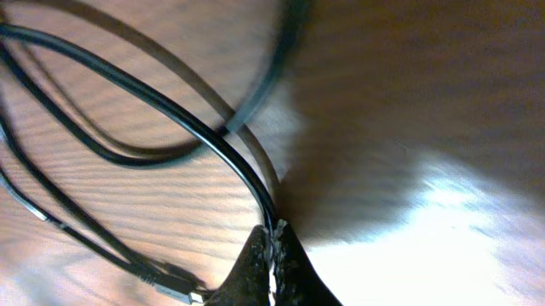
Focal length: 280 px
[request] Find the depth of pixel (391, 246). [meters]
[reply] about 0.078 meters
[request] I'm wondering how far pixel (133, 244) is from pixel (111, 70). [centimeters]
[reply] about 10.1 centimeters
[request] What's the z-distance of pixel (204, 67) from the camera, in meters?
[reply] about 0.071 meters
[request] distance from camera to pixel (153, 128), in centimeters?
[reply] about 9.1 centimeters
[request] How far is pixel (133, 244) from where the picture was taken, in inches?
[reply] about 5.7 inches
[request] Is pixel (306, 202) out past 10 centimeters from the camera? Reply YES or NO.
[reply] NO
